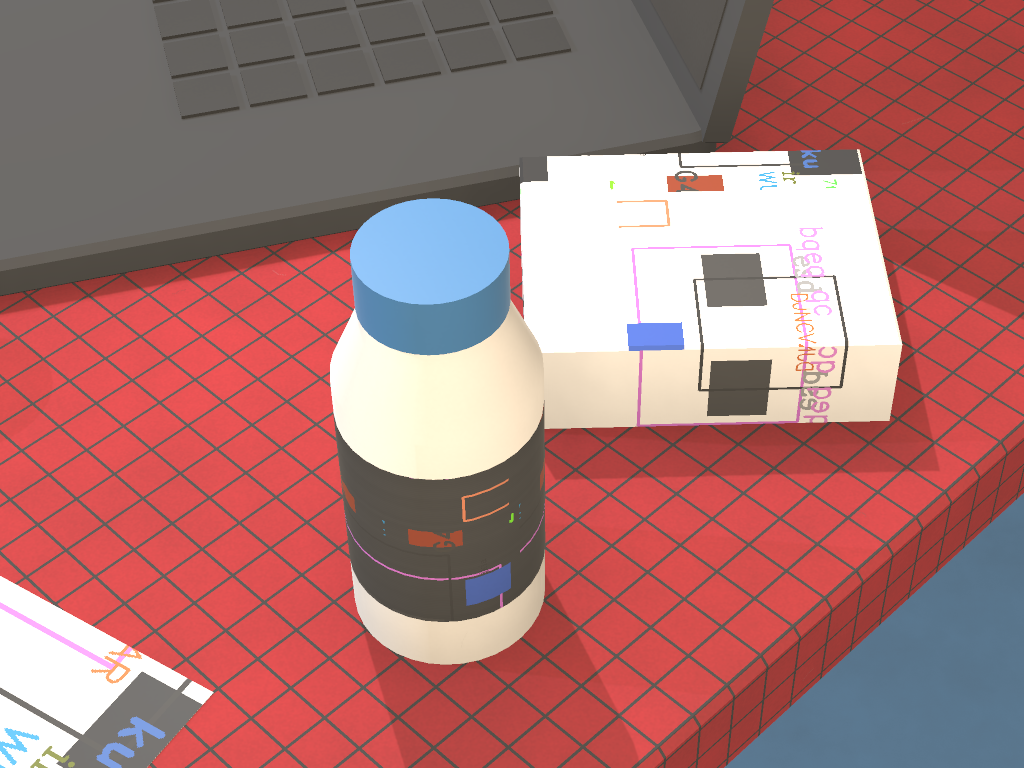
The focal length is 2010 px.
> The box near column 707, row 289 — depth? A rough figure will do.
478mm.
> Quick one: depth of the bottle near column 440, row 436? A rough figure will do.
385mm.
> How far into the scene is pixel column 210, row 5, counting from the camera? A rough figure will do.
587mm.
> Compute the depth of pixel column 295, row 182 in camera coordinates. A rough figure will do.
532mm.
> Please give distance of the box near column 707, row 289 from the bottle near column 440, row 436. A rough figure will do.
115mm.
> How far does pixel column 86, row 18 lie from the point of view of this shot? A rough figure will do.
585mm.
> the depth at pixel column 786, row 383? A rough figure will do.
473mm.
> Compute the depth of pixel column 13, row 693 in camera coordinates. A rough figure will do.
431mm.
